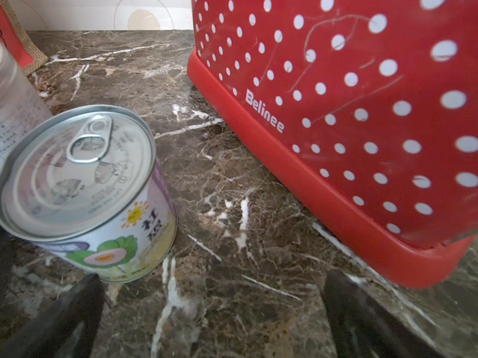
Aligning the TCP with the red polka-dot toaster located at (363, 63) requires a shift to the right.
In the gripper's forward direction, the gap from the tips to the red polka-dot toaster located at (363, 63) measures 0.04 meters.
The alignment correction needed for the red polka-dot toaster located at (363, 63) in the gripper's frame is 0.06 meters to the right and 0.08 meters up.
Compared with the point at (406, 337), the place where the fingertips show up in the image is higher.
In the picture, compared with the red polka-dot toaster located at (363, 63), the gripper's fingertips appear lower.
